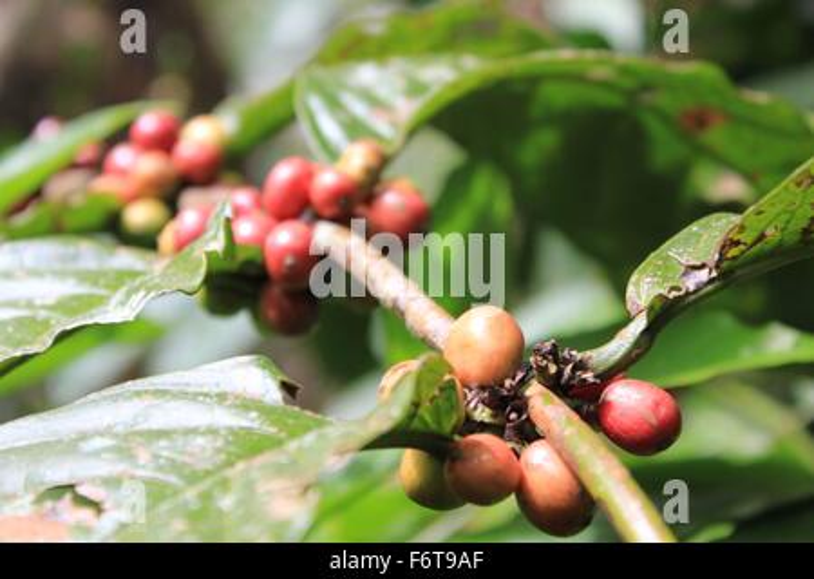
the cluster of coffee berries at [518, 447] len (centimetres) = 5
